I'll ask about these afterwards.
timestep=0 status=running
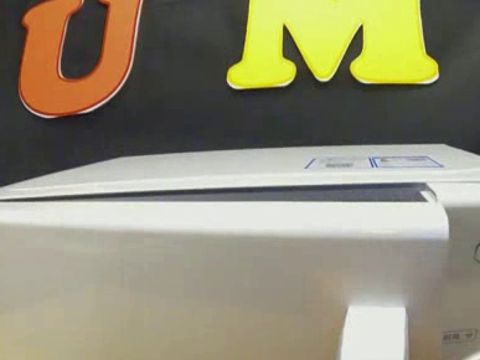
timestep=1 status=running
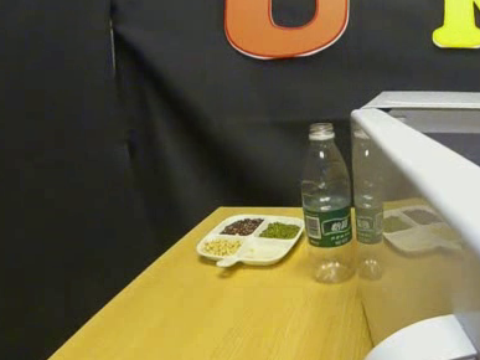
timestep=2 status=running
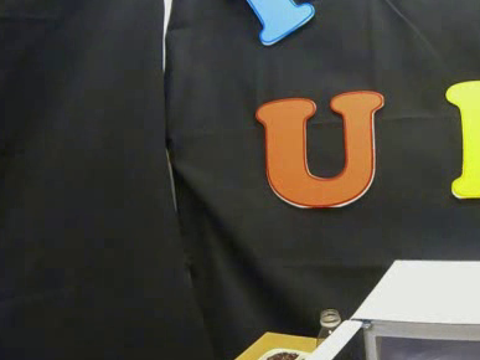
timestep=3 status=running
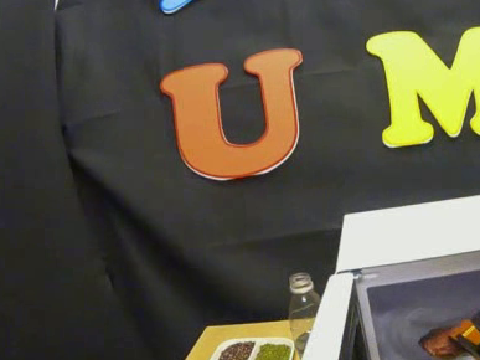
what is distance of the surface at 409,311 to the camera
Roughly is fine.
The surface at 409,311 sits about 554 mm away.
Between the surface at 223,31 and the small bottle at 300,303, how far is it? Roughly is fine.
Roughly 695 mm.
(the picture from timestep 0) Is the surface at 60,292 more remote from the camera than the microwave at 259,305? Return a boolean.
True
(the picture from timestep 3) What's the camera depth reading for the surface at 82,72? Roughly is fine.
886 mm.
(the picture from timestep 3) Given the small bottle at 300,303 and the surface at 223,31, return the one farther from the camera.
The surface at 223,31 is more distant.
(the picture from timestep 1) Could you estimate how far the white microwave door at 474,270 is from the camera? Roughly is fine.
Roughly 91 mm from the viewpoint.
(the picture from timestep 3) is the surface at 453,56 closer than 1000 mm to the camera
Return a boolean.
True
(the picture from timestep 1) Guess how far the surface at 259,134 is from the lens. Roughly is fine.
The depth is 854 mm.
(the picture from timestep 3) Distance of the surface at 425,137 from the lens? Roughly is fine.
It's 794 mm away.
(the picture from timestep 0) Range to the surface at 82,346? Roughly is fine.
Roughly 185 mm.
